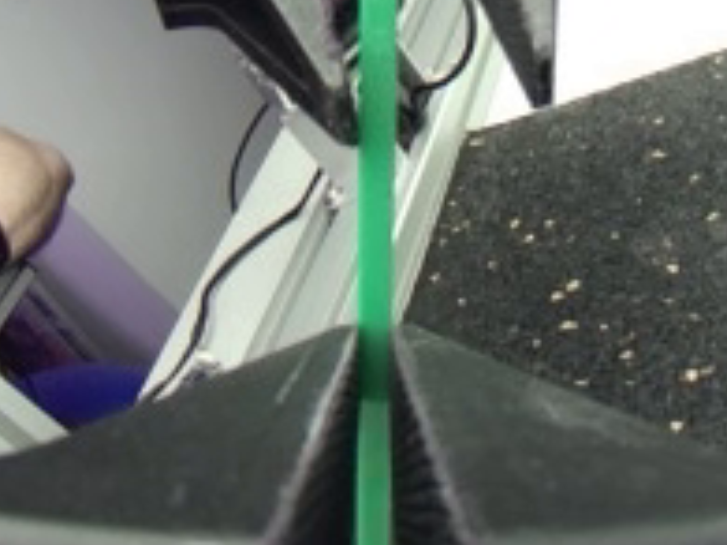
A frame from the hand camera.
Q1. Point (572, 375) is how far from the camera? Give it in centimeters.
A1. 33.9cm

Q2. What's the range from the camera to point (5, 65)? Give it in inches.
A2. 52.5in

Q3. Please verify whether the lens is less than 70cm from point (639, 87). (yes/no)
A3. yes

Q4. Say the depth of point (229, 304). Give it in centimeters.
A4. 58.0cm

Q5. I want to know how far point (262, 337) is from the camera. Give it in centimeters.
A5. 45.9cm

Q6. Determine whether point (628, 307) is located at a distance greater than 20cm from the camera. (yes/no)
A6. yes

